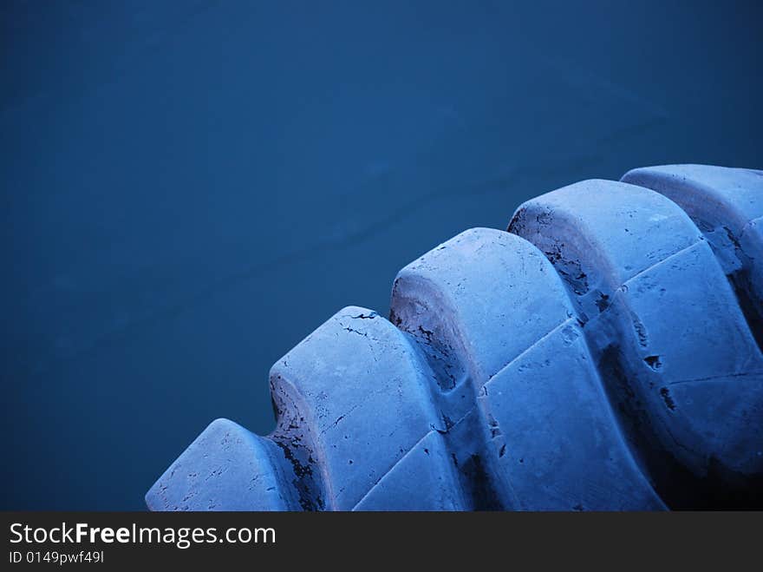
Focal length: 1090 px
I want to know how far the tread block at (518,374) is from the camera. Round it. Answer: It's 100 centimetres away.
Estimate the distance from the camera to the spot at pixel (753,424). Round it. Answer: Estimated at 101 centimetres.
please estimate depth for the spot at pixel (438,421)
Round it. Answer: The depth is 100 centimetres.
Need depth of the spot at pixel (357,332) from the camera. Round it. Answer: Estimated at 107 centimetres.
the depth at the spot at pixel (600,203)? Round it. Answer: The spot at pixel (600,203) sits about 110 centimetres away.
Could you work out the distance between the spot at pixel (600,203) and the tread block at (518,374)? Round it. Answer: 21 centimetres
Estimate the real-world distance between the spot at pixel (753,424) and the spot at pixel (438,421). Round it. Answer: It comes to 29 centimetres.
